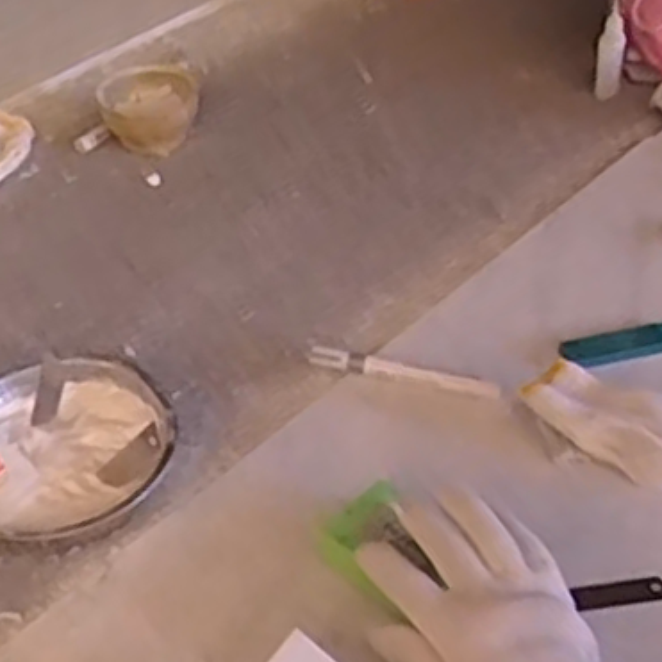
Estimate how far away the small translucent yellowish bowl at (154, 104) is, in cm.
106.0
